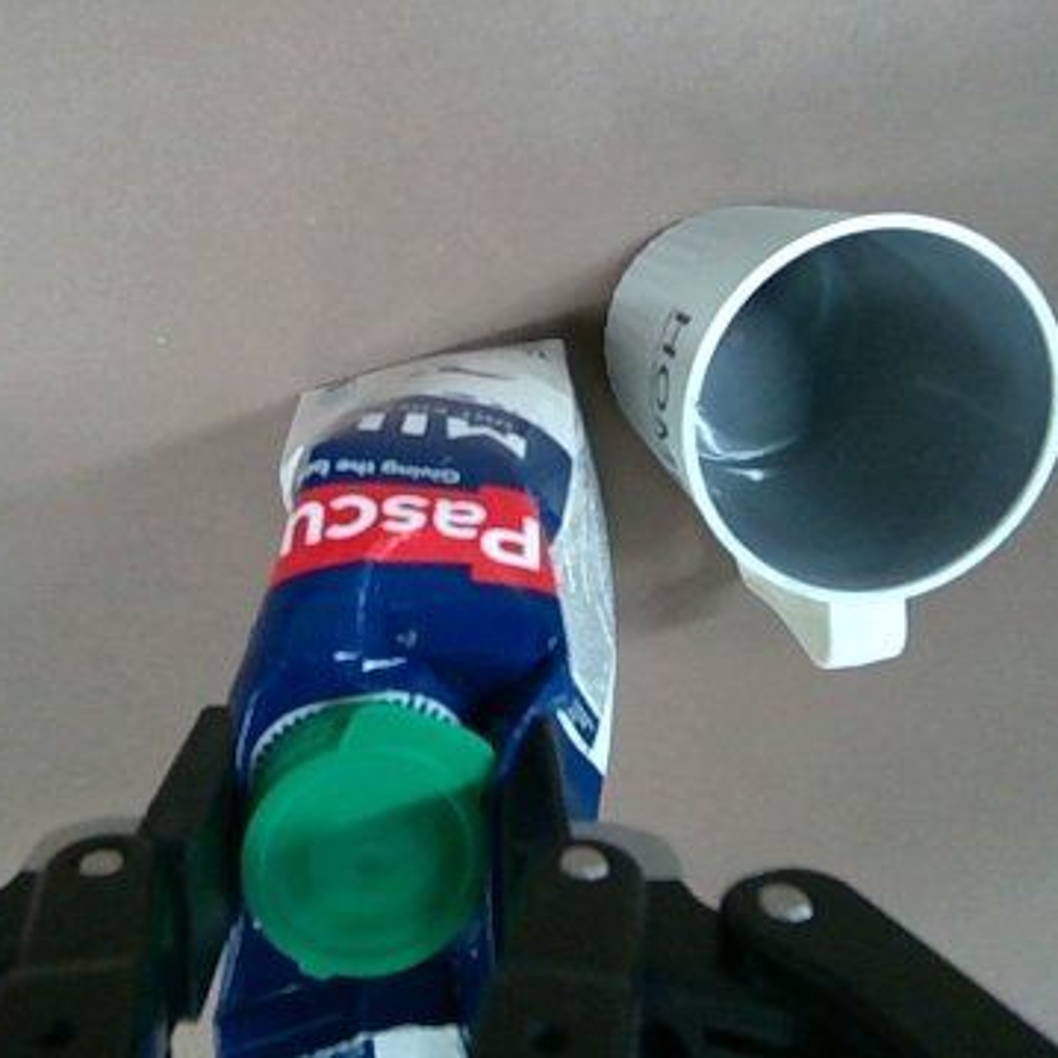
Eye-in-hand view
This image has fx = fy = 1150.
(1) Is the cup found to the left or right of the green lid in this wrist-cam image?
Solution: Right.
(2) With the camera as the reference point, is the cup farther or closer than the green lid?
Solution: Farther.
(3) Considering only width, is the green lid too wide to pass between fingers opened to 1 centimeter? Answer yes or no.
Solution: Yes.
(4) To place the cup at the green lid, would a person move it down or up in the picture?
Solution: Down.
